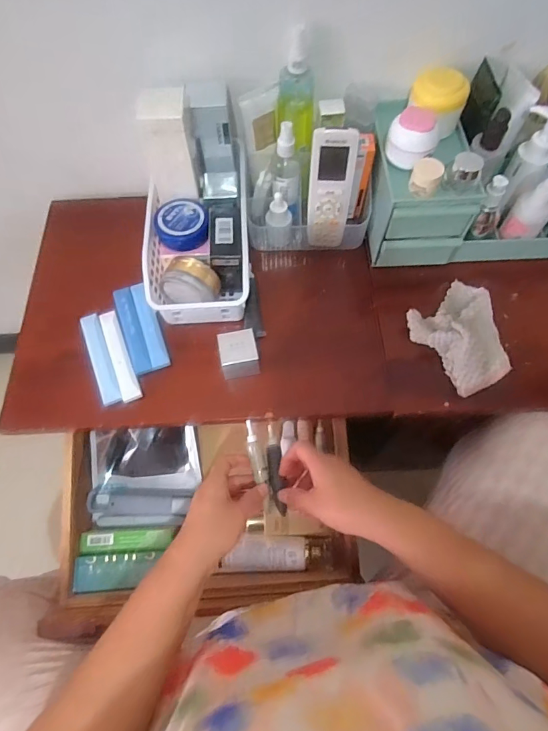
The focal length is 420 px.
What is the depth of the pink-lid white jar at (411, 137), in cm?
48.8
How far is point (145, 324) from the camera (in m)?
0.536
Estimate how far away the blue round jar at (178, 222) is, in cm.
52.9
